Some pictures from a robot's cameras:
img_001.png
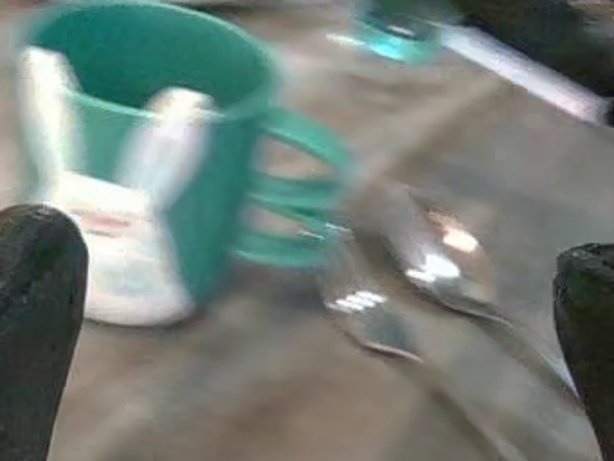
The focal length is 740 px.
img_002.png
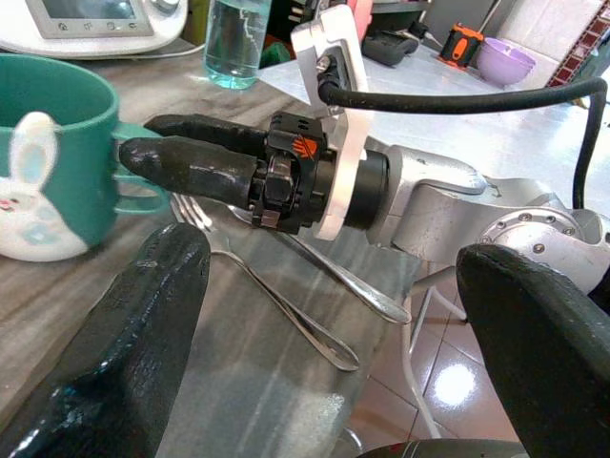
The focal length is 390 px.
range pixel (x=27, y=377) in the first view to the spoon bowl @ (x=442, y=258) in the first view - 26 cm.
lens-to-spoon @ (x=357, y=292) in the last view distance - 28 cm.
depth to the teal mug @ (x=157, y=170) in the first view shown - 20 cm.
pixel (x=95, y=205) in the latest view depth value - 20 cm.
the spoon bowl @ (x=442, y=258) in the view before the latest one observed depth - 32 cm.
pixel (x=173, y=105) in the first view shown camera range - 19 cm.
